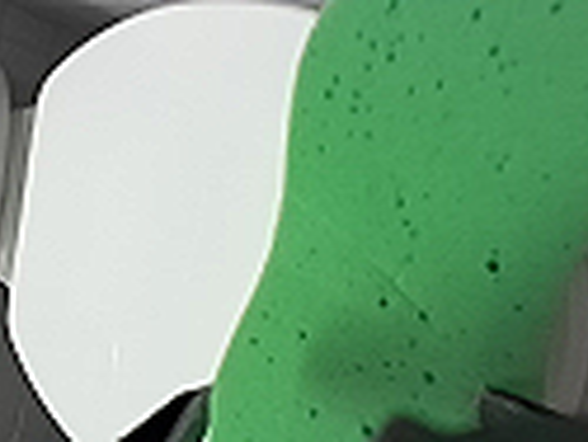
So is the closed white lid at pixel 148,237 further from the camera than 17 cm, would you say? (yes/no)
yes
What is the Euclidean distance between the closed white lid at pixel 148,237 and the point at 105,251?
4.8 cm
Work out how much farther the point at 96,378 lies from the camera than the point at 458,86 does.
18.0 cm
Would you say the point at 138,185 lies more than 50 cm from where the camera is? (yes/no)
no
